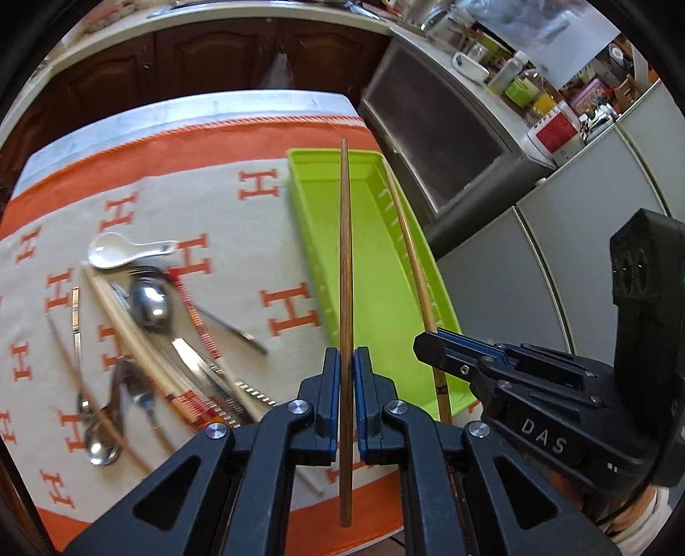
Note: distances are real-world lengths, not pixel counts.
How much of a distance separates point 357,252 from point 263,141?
0.655 feet

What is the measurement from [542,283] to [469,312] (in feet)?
0.819

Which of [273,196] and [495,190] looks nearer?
[273,196]

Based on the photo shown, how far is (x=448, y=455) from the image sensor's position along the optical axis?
63mm

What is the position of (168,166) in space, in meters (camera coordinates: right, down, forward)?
(-0.211, -0.151, 0.244)

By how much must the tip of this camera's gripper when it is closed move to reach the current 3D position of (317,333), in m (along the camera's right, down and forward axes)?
(-0.022, 0.005, 0.109)

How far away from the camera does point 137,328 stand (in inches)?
7.19

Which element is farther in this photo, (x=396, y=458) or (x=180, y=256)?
(x=180, y=256)

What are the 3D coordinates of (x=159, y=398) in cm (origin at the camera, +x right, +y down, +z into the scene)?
(-15.6, 9.4, 17.4)

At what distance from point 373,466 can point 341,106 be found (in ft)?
1.736

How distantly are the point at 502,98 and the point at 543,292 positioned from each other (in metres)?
0.593

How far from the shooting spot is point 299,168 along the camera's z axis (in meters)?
0.269

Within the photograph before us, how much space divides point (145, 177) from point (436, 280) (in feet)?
1.159

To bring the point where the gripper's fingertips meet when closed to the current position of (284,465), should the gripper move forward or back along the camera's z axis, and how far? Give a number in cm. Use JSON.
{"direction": "back", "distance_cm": 7.5}

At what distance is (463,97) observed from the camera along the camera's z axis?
18.41 inches

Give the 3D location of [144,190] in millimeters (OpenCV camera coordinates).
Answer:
(-227, -116, 226)

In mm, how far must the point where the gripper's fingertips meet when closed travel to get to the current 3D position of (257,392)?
114

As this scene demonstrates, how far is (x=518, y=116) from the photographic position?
1.678 ft

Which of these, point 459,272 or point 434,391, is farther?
point 459,272

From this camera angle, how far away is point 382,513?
0.192 m

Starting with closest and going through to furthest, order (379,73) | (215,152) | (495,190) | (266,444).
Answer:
(266,444)
(215,152)
(495,190)
(379,73)

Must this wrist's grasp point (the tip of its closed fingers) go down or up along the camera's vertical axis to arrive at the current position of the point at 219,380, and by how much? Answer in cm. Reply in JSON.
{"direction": "down", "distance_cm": 4.1}

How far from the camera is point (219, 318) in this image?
216mm

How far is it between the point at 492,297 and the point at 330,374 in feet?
2.058

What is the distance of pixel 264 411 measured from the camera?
0.200m

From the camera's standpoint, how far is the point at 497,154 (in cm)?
45.7

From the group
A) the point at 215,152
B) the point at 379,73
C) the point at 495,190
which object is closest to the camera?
the point at 215,152
